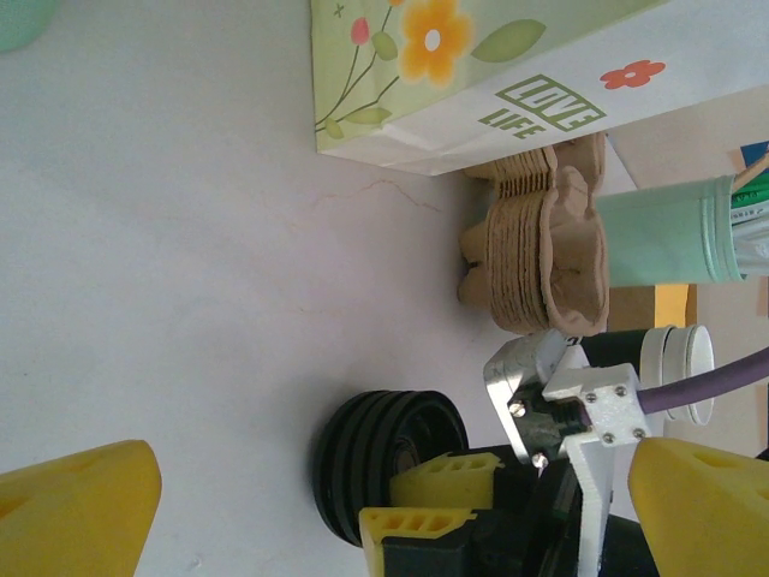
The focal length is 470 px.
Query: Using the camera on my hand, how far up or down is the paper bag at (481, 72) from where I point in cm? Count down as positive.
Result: -6.8
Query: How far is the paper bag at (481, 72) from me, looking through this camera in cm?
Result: 20.1
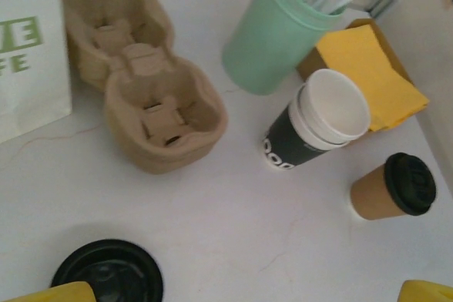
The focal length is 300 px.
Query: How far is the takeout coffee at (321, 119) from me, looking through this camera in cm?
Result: 31.4
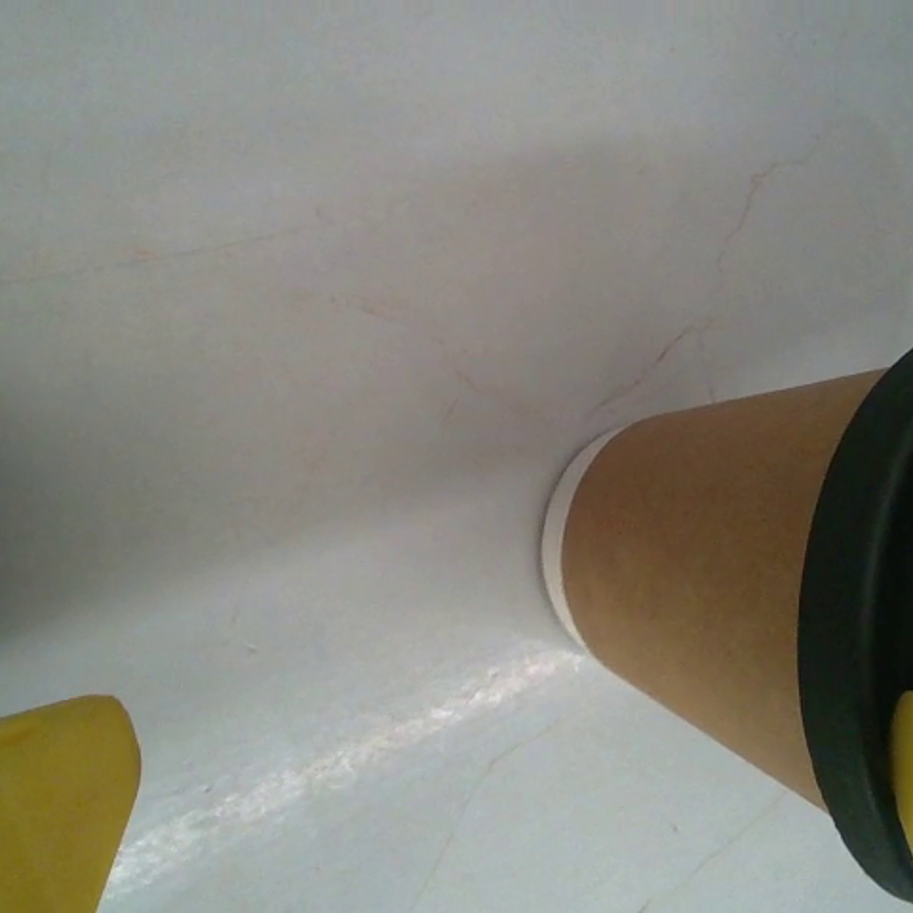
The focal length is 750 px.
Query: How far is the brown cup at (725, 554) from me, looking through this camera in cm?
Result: 11.4
